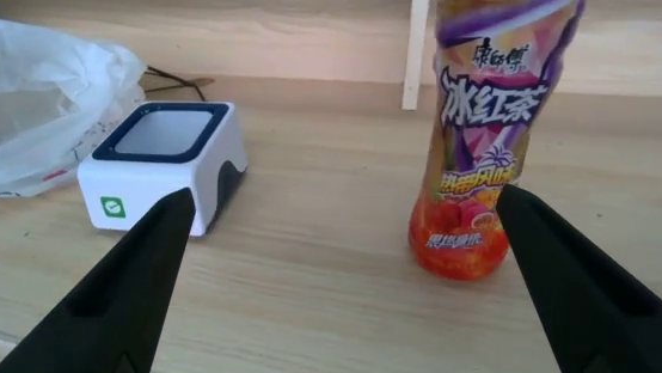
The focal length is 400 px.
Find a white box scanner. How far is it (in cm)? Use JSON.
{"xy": [173, 148], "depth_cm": 32.0}
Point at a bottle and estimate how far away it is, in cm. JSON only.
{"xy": [503, 37], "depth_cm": 17.6}
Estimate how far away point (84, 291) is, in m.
0.08
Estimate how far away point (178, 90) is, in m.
0.61
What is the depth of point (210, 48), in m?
0.65
